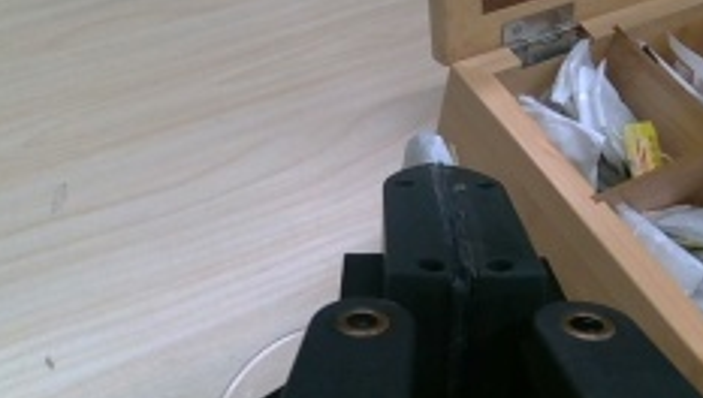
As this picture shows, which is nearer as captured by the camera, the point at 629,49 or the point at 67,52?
the point at 629,49

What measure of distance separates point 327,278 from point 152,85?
149mm

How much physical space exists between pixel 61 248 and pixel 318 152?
0.124 meters

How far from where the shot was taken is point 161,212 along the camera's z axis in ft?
0.994

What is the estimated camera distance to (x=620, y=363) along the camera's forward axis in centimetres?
6.6

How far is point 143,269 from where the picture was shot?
28.5 centimetres

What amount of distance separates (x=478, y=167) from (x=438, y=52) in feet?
0.163

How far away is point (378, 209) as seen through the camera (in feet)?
1.007

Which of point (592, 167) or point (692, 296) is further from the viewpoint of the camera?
point (592, 167)

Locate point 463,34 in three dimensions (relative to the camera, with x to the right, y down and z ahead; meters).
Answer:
(0.045, -0.065, 0.257)

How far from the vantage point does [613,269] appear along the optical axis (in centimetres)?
21.0

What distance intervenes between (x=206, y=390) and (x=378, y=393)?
0.209 m

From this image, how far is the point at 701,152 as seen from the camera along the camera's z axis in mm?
237

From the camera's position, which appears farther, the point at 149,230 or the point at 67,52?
the point at 67,52

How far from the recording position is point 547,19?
0.271 meters

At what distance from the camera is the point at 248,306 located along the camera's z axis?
0.277 m

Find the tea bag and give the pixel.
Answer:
(429, 149)

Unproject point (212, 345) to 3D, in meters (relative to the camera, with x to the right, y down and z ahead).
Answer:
(-0.055, 0.059, 0.266)

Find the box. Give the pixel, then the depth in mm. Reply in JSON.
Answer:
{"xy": [529, 149], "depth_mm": 234}
